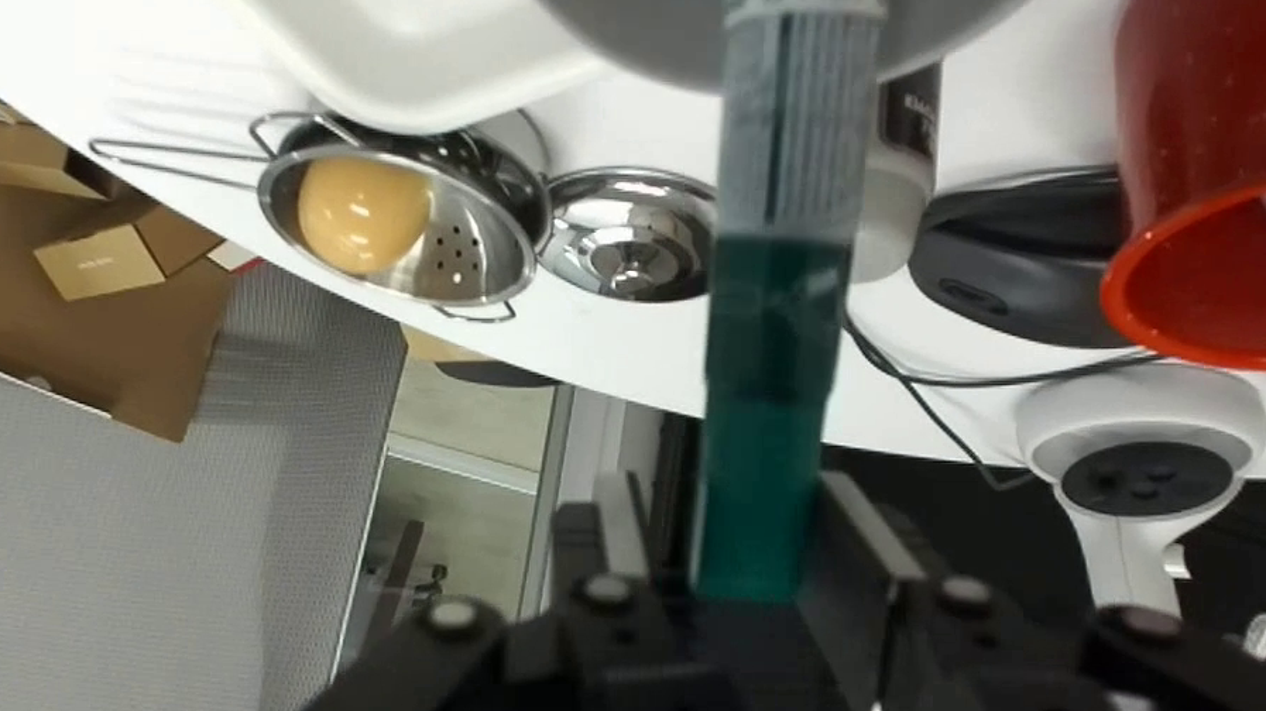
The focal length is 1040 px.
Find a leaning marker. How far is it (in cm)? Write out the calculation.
Location: (781, 263)
Edges: (713, 251), (850, 264)
Span in pixels = sqrt((850 - 713)**2 + (264 - 251)**2) = 138 px
Real span ~ 1.8 cm
Distance from the camera = focal length * real span / span in pixels = 1040 * 1.8 / 138 = 13.6 cm
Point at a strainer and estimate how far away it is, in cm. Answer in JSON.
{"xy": [469, 251], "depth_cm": 37.7}
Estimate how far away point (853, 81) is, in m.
0.13
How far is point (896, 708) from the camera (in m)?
0.14
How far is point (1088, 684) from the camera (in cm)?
10.4
